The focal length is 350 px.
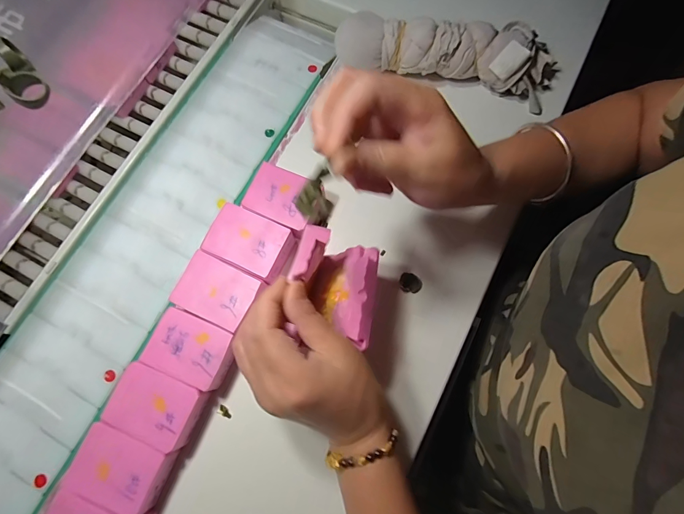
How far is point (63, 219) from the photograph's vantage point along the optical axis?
37.3 cm

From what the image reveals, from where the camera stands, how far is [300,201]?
0.631 ft

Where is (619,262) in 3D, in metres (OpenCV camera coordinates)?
(0.167, 0.004, 0.211)

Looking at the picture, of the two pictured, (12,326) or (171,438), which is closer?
(171,438)

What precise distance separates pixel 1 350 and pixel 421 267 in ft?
1.350

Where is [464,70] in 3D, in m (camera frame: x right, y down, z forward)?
(0.133, -0.202, 0.379)

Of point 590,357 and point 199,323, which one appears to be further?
point 199,323

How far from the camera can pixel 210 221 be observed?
358mm

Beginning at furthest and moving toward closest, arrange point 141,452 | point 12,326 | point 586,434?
point 12,326
point 141,452
point 586,434

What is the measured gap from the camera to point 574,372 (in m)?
0.210

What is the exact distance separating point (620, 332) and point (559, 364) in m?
0.039

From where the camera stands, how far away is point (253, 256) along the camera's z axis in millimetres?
321

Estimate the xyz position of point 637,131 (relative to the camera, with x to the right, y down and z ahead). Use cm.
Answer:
(23.8, -10.1, 28.1)

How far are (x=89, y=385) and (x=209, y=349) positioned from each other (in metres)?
0.123

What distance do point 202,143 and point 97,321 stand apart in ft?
0.685

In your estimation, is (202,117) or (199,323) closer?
(199,323)

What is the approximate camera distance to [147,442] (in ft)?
0.930

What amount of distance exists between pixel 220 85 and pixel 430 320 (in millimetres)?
347

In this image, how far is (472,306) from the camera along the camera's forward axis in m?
0.345

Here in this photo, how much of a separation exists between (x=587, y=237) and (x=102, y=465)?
0.404 m

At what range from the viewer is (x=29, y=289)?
1.156 feet

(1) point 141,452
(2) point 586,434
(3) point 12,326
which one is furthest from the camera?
(3) point 12,326

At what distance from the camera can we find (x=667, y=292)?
0.184m
